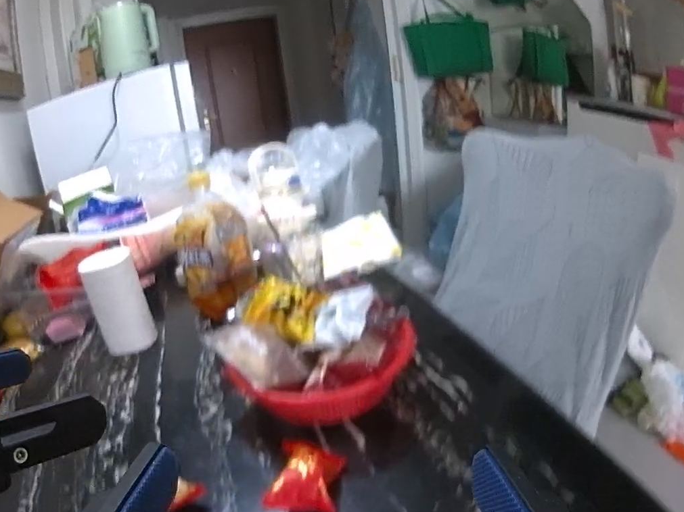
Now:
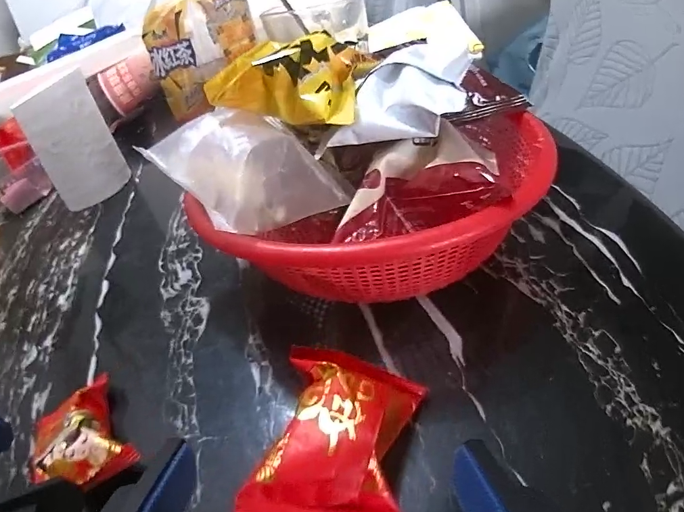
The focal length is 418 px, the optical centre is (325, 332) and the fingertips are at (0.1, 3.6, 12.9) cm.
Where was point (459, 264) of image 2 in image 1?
[361, 404]
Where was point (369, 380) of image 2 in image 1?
[317, 453]
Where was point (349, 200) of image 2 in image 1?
[309, 374]
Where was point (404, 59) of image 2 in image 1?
[337, 304]
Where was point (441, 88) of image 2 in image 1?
[353, 322]
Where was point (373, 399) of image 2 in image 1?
[319, 461]
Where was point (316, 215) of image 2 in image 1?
[293, 383]
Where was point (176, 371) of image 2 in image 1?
[216, 459]
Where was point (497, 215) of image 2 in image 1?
[376, 381]
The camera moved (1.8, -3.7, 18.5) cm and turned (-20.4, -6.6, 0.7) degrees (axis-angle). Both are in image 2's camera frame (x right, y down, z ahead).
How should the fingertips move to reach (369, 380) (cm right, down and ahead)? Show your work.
In image 1: (317, 453)
Lens distortion: too large to triangulate
Depth by eye ≈ 13.6 cm
Right of the camera = (x - centre x) × depth / focal length = (369 - 325) × 13.6 / 418 = 1.4 cm
Down from the camera = (y - centre y) × depth / focal length = (380 - 332) × 13.6 / 418 = 1.6 cm
Offset = (right, down, depth) - fingertips = (1.4, 1.6, 13.6) - (0.1, 3.6, 12.9) = (1.3, -2.0, 0.7) cm
Between the fingers? no
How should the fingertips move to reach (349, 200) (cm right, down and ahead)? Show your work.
In image 1: (309, 374)
Lens distortion: too large to triangulate
Depth by eye ≈ 15.8 cm
Right of the camera ≈ 1.0 cm
Down from the camera ≈ -5.2 cm
Offset = (right, down, depth) - fingertips = (1.0, -5.2, 15.8) - (0.1, 3.6, 12.9) = (0.9, -8.8, 2.9) cm
Between the fingers? no
